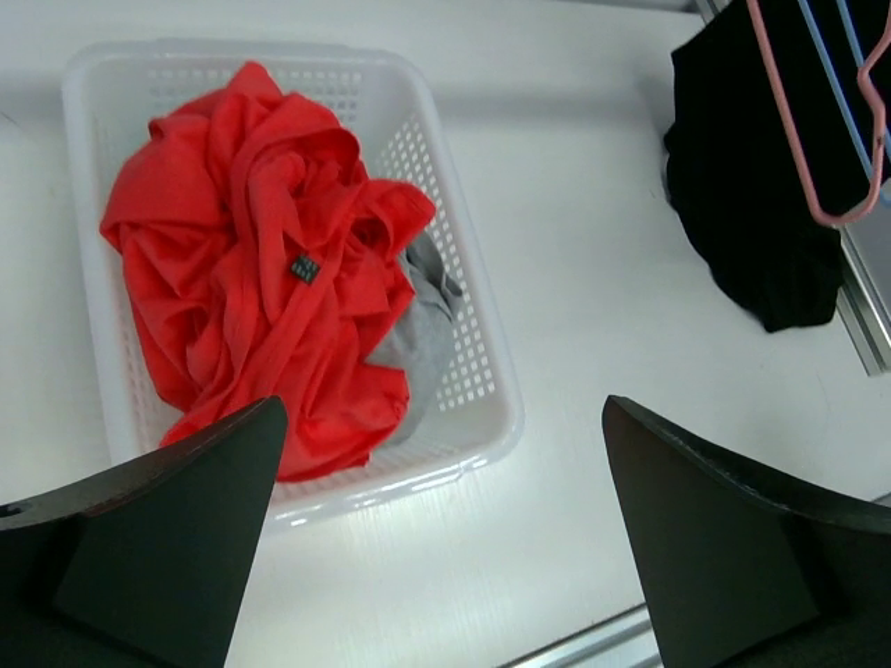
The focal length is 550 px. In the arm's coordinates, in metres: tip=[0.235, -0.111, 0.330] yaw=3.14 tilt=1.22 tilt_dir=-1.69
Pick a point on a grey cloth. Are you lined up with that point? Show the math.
Grey cloth: at (419, 344)
Going straight down, the gripper lands at: (336, 474)
Error right in the image ≈ 0.051 m
Error up in the image ≈ 0.090 m
Image right, in the arm's axes = (cos(yaw), sin(yaw)) = (cos(3.14), sin(3.14)) = (-1.000, 0.002)
Image up, in the arm's axes = (-sin(yaw), cos(yaw)) = (-0.002, -1.000)
Move = error right × image right + error up × image up = 0.051 × (-1.000, 0.002) + 0.090 × (-0.002, -1.000) = (-0.051, -0.090) m
Target = tip + move = (0.235, -0.111) + (-0.051, -0.090) = (0.184, -0.201) m
Distance to move = √((-0.051)² + (-0.090)²) = 0.103 m
Lined up (within 0.02 m)? 0.103 ≥ 0.02, so no
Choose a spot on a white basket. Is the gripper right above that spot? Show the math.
White basket: at (119, 84)
Going straight down, the gripper lands at: (336, 474)
Error right in the image ≈ -0.173 m
Error up in the image ≈ 0.267 m
Image right, in the arm's axes = (cos(yaw), sin(yaw)) = (cos(3.14), sin(3.14)) = (-1.000, 0.002)
Image up, in the arm's axes = (-sin(yaw), cos(yaw)) = (-0.002, -1.000)
Move = error right × image right + error up × image up = -0.173 × (-1.000, 0.002) + 0.267 × (-0.002, -1.000) = (0.172, -0.267) m
Target = tip + move = (0.235, -0.111) + (0.172, -0.267) = (0.407, -0.378) m
Distance to move = √(0.172² + (-0.267)²) = 0.318 m
Lined up (within 0.02 m)? 0.318 ≥ 0.02, so no
